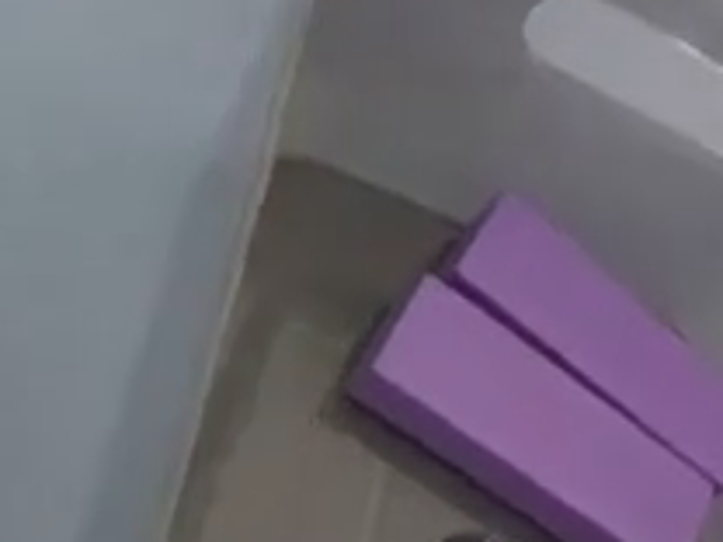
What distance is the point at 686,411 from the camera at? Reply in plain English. Around 22.9 centimetres.
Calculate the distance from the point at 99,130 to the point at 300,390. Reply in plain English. About 5.8 centimetres.
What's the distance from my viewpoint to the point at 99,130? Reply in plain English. It's about 22.1 centimetres away.
